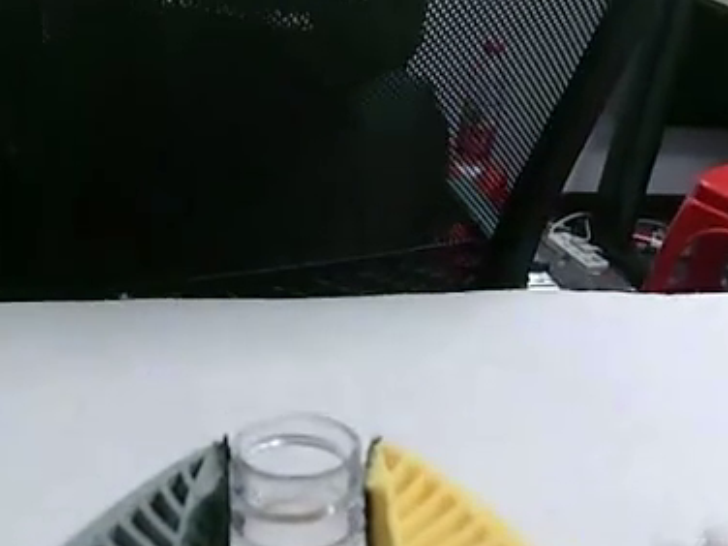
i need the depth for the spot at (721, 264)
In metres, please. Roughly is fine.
1.52 m

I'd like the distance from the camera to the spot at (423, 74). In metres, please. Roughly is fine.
0.51 m

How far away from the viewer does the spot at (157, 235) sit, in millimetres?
537 mm

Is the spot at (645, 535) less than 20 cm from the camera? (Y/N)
N

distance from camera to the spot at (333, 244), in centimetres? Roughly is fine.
57 cm

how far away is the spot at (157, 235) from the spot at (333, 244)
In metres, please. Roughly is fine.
0.11 m

